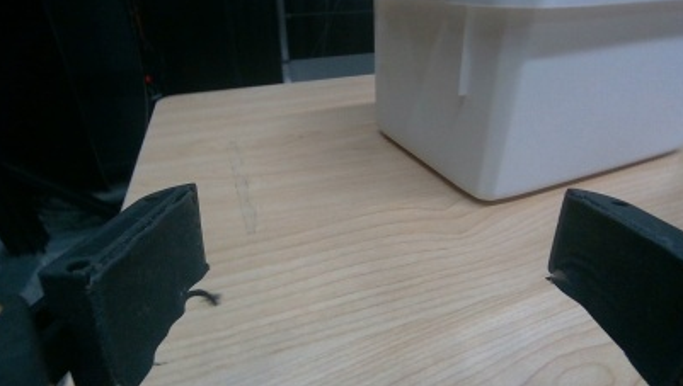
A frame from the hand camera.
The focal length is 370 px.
In this photo, does the surface at (x=535, y=293) lie less than 9 cm from the point the shot was taken from?
=> No.
In this image, which is closer: the surface at (x=273, y=284) or the surface at (x=201, y=55)?
=> The surface at (x=273, y=284).
The surface at (x=281, y=179) — depth in cm?
=> 28.2 cm.
Please tell me whether the surface at (x=550, y=351) or the surface at (x=322, y=77) is farther from the camera.
=> The surface at (x=322, y=77).
At what distance from the camera does the surface at (x=103, y=174) appear in cm?
=> 137.2 cm.
